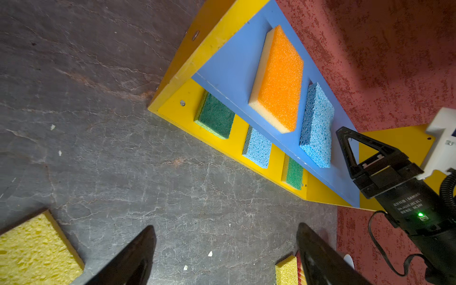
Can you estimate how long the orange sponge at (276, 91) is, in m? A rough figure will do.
0.12 meters
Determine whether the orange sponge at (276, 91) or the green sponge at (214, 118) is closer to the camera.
The orange sponge
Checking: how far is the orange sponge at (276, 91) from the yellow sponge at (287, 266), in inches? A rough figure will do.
16 inches
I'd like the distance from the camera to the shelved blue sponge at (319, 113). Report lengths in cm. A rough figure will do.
27 centimeters
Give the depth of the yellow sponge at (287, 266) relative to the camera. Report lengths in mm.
401 millimeters
